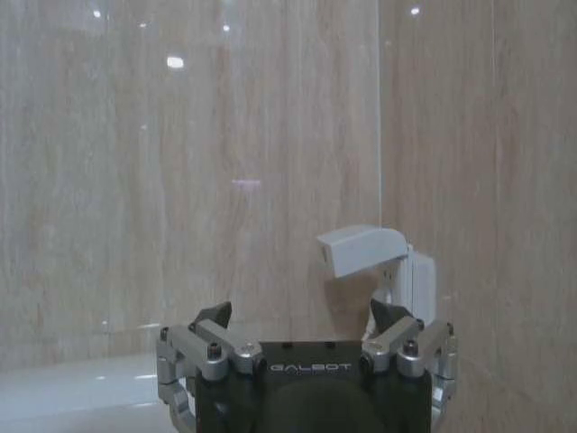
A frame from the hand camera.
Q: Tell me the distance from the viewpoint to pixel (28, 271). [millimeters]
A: 396 mm
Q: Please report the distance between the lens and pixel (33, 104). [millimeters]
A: 415 mm
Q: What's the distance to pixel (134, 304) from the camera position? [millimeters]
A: 412 mm
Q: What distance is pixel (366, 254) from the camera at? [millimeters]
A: 393 mm
